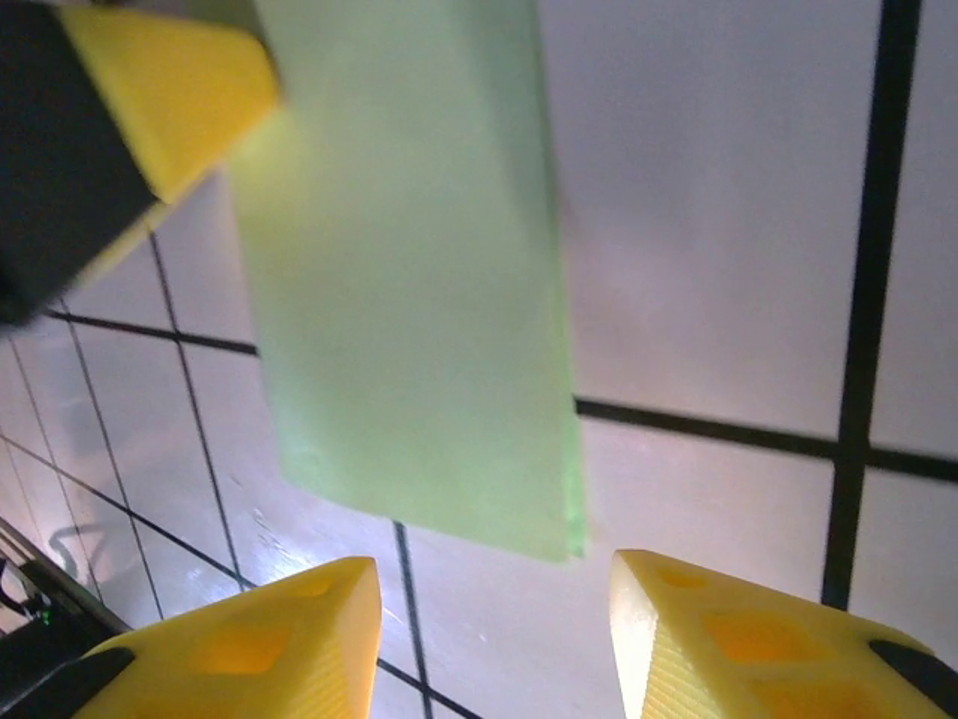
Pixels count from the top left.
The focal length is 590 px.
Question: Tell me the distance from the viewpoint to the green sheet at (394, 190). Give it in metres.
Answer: 0.124 meters

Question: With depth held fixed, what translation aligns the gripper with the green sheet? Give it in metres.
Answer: left: 0.020 meters, up: 0.050 meters

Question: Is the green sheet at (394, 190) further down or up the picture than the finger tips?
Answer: up

